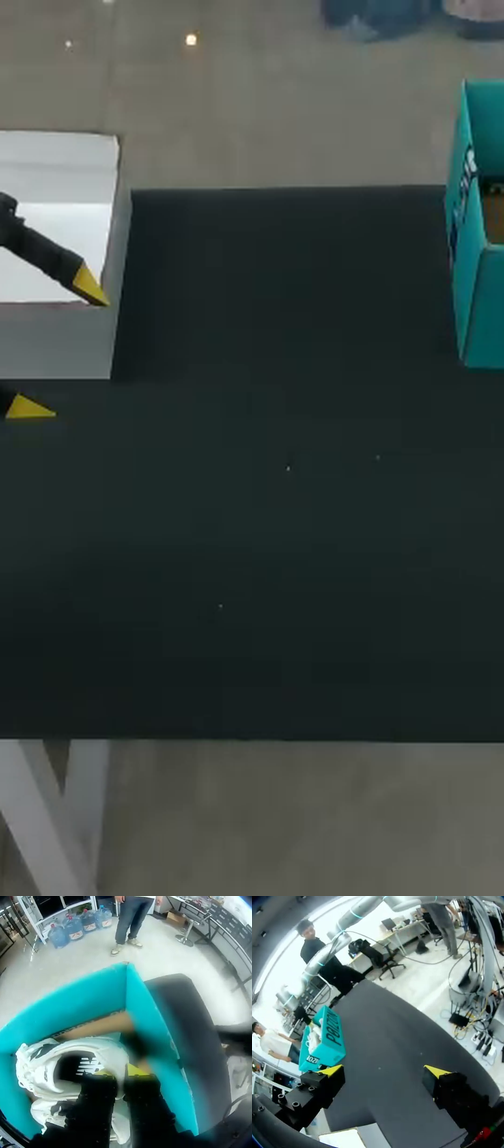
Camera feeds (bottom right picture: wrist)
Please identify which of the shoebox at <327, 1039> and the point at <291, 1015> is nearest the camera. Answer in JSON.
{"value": "shoebox at <327, 1039>"}
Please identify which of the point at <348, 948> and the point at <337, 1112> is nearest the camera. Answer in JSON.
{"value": "point at <337, 1112>"}
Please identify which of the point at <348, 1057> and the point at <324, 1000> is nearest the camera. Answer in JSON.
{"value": "point at <348, 1057>"}
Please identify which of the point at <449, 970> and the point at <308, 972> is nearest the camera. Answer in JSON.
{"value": "point at <308, 972>"}
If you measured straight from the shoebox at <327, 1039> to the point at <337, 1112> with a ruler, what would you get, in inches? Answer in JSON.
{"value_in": 14.7}
